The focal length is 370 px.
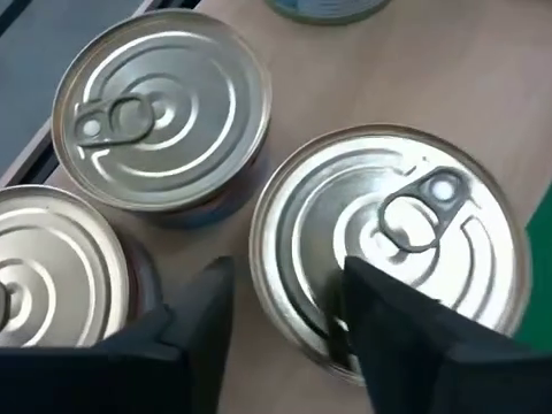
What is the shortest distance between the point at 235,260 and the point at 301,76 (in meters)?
0.096

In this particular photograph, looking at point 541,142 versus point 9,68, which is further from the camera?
point 9,68

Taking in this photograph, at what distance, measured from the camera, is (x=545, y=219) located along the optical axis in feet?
0.659

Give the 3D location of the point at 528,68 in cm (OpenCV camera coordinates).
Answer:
(11.7, -6.4, 17.7)

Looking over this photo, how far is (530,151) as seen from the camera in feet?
0.546

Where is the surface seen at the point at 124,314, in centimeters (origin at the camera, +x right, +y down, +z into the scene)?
(-4.6, 3.3, 11.1)

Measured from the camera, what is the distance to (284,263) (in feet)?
0.367

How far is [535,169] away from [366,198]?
0.097 meters

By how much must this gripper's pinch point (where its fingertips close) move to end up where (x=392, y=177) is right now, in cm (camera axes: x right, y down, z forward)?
(3.1, -2.9, 0.8)

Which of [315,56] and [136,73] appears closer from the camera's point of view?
[136,73]

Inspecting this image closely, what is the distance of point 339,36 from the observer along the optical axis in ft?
0.623

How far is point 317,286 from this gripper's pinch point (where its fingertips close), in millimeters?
9

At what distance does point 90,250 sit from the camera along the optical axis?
118 millimetres

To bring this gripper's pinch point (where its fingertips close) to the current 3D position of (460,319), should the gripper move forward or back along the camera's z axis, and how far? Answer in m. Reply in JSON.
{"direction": "back", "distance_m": 0.041}

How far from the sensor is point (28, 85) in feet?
4.176

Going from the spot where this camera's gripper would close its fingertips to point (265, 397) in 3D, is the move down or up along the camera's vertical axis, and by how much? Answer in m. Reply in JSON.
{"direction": "down", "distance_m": 0.054}

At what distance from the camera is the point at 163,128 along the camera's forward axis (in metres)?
0.127

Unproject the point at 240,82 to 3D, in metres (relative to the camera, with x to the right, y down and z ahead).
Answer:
(-0.012, -0.043, 0.128)

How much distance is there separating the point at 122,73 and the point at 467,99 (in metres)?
0.150

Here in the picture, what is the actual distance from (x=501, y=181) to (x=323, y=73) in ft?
0.308

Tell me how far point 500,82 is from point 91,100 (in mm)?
177

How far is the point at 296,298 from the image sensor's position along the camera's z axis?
0.359 ft

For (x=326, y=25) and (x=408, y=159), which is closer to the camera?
(x=408, y=159)

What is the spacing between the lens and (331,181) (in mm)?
118

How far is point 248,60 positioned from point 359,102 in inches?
2.70

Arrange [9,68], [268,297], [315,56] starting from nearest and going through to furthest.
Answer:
[268,297] < [315,56] < [9,68]

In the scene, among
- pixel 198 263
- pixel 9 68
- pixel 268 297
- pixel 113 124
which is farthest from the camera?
pixel 9 68
